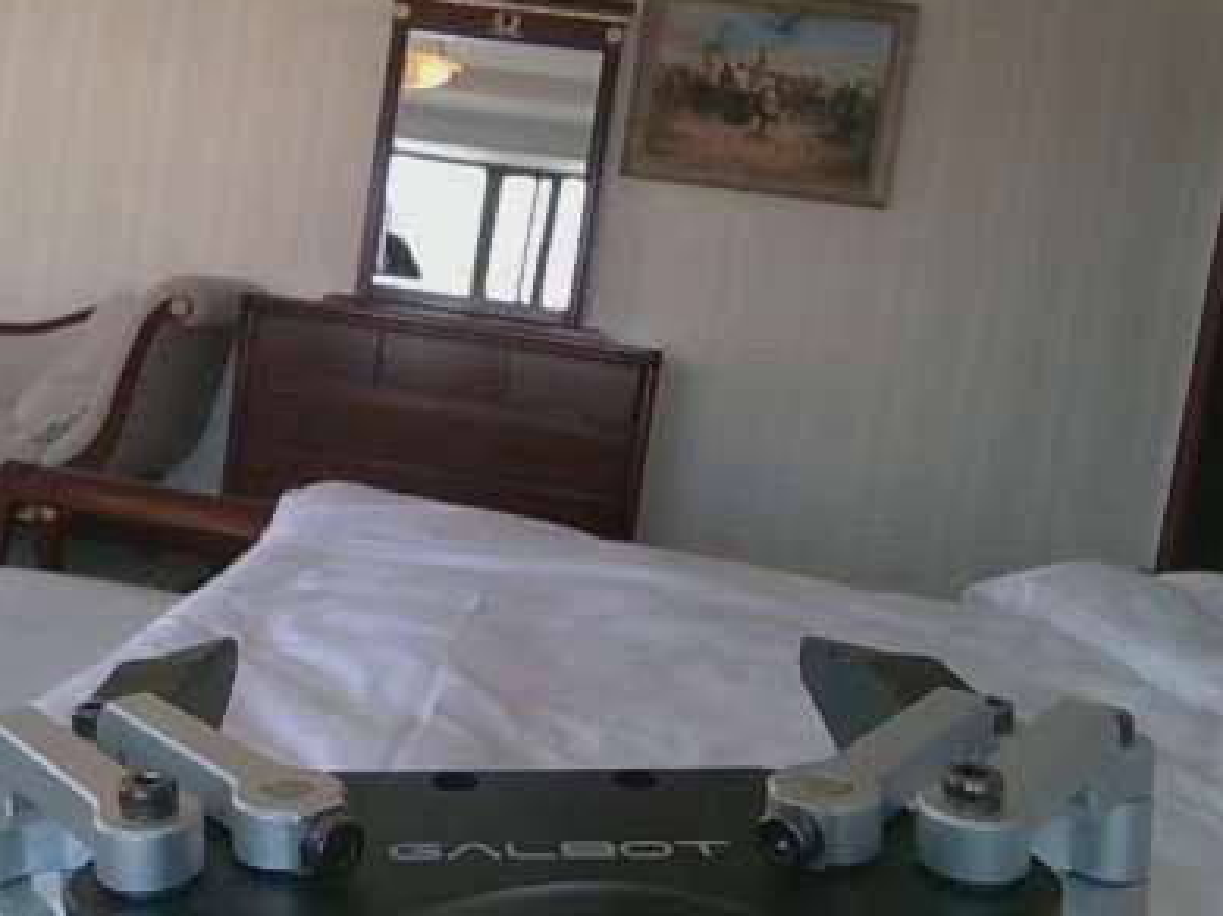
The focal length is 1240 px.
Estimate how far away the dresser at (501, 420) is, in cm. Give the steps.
Real size ≈ 113.3 cm
Edge pixels: (237, 390), (648, 437)
Size in the image = √((648 - 237)² + (437 - 390)²) = 414 px
Distance = focal length × real size / size in the image = 1240 × 113.3 / 414 = 339.4 cm
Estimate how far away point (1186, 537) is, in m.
3.468
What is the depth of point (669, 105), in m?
3.720
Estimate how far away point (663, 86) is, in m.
3.718
